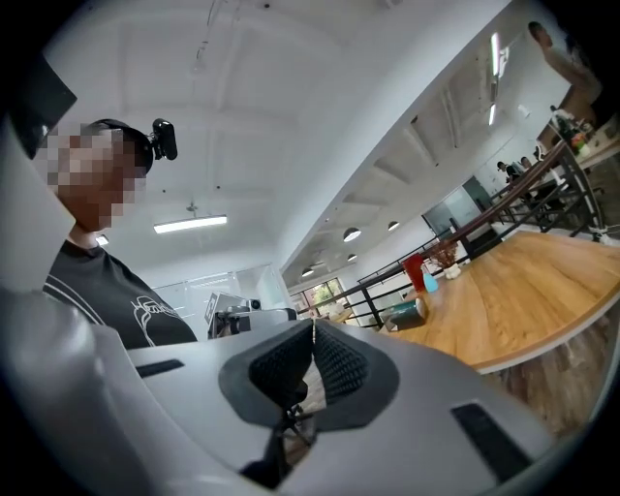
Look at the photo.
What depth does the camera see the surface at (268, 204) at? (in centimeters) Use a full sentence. Seen from the camera, the surface at (268, 204) lies at a depth of 353.0cm.
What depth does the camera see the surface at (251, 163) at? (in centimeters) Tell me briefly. The surface at (251, 163) is at a depth of 253.8cm.
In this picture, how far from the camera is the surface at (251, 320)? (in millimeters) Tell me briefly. The depth of the surface at (251, 320) is 187mm.
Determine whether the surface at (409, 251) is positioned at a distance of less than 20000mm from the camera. Yes.
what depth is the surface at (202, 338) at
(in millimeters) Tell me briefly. Measured from the camera, the surface at (202, 338) is 2182mm away.
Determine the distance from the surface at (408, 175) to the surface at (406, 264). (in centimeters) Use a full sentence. In the real scene, the surface at (408, 175) and the surface at (406, 264) are separated by 587.6cm, point to point.
